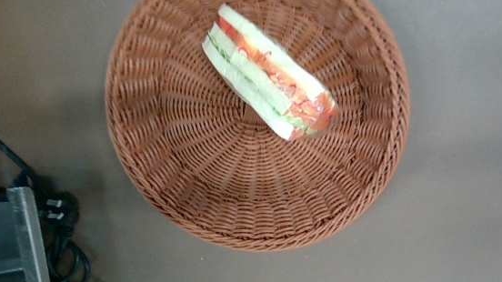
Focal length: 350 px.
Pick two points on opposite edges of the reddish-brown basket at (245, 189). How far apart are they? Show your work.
True size ≈ 28.7 cm
Edges: (106, 99), (408, 99)
Apparent size = 408 - 106 = 302 px
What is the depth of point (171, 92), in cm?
37.5
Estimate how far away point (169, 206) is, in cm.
37.6
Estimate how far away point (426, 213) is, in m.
0.422
